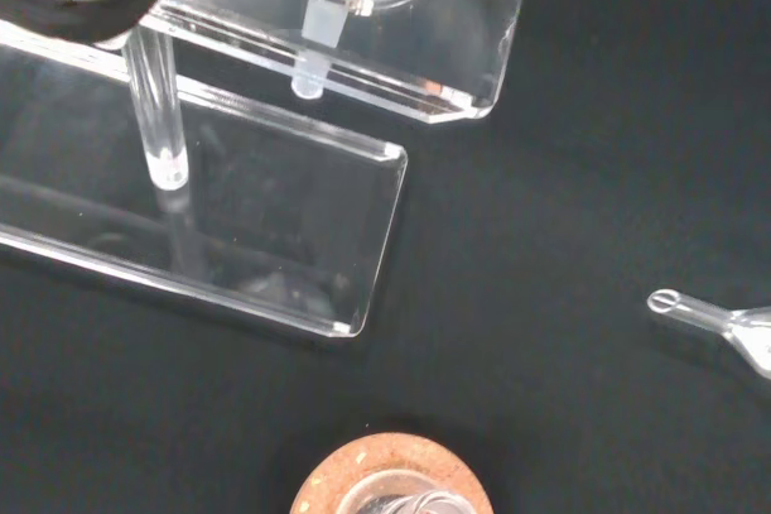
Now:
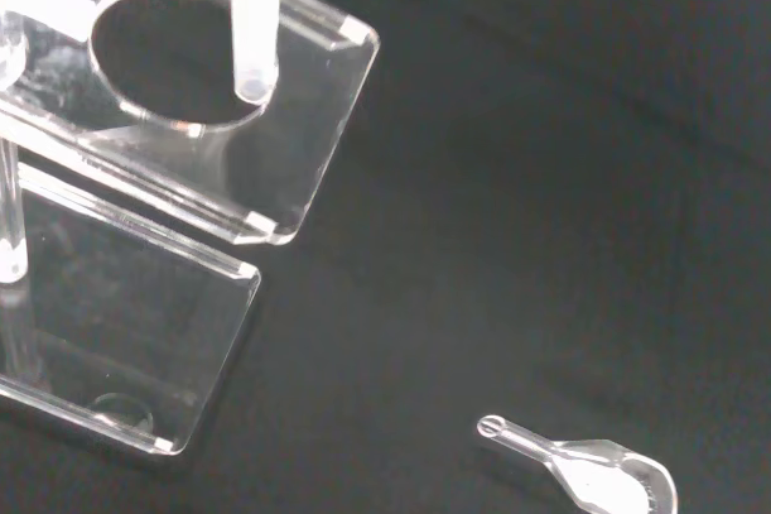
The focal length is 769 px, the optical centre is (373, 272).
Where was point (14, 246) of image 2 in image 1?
[175, 154]
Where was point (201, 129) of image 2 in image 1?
[373, 6]
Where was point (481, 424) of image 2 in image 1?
[652, 300]
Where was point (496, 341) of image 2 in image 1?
[662, 209]
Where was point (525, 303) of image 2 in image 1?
[692, 166]
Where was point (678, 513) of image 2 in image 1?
out of view
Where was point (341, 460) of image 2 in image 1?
[507, 340]
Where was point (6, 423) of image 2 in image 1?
[187, 320]
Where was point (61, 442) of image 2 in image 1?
[239, 336]
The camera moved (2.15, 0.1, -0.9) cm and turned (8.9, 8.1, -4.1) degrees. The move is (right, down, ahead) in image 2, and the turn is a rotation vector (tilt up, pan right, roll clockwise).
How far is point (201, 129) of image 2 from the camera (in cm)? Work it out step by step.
In image 1: (373, 6)
Lens distortion: small
With the camera's turn undone = (373, 6) rotated by (-8.9, -8.1, 4.1) degrees = (280, 129)
Parallax in x = 280 - 201 = 79 px
Pixels from centre = 280 - 373 = -93 px
Depth = (focal length * move right - pixels from centre * move ahead) / parallax = (769 * 2.15 - (-93) * (-0.9)) / 79 = (1653.35 - 83.7) / 79 = 1569.65 / 79 = 19.9 cm
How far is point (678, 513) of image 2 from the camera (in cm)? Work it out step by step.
In image 1: out of view, so can't triangulate
Depth by eye ~ 39.2 cm
